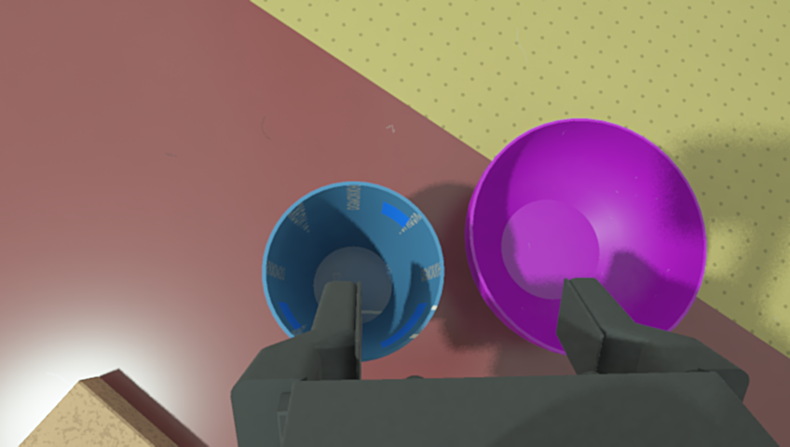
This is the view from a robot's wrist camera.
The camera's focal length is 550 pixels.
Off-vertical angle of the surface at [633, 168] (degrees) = 18
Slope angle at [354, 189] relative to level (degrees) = 86
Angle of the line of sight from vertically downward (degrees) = 11
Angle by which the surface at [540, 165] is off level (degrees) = 50
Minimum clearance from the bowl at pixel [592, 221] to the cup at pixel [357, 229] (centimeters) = 1.8
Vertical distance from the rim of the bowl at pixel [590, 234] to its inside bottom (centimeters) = 4.0
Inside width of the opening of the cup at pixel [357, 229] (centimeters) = 5.1
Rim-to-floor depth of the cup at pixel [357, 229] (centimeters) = 6.8
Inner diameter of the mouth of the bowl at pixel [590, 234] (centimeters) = 8.6
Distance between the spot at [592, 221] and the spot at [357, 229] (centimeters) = 10.5
